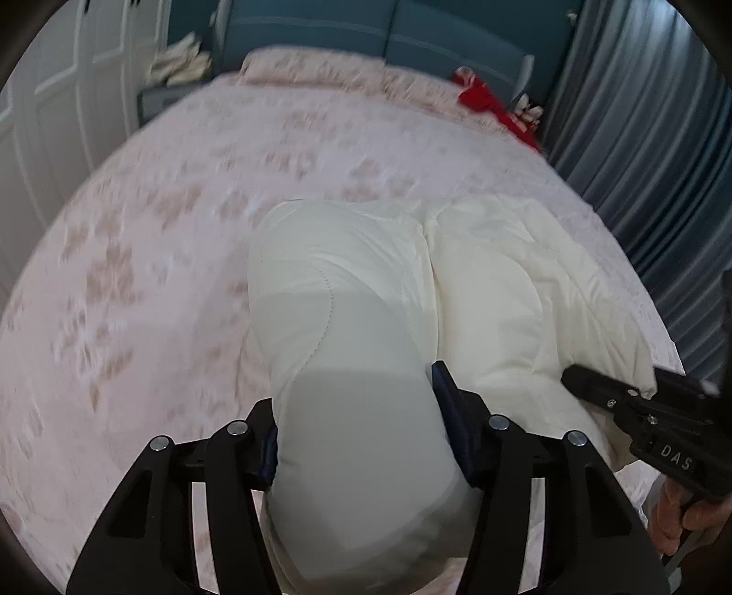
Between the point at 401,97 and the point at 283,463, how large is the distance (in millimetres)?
1369

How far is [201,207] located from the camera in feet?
1.201

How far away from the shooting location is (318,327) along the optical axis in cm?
10.9

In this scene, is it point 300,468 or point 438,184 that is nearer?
point 300,468

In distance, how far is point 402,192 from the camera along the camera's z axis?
1.682 ft

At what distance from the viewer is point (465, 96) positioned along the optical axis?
43.10 inches

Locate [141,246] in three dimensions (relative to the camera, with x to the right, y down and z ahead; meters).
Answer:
(-0.311, -0.069, 0.294)

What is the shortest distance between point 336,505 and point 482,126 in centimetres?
154.7

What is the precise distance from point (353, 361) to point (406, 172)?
0.565 metres

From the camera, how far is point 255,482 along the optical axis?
0.199 feet

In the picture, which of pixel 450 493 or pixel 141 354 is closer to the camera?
pixel 450 493

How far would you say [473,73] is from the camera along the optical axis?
117.7 centimetres

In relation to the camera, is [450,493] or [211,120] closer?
[450,493]

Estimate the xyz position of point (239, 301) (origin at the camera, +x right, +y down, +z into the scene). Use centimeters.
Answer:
(-14.1, 0.5, 29.3)

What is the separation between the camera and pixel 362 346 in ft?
0.339

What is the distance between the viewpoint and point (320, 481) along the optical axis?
66mm

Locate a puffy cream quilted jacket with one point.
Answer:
(366, 284)

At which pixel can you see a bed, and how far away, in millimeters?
(151,256), 291 millimeters

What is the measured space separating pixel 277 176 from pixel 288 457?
1.582 ft
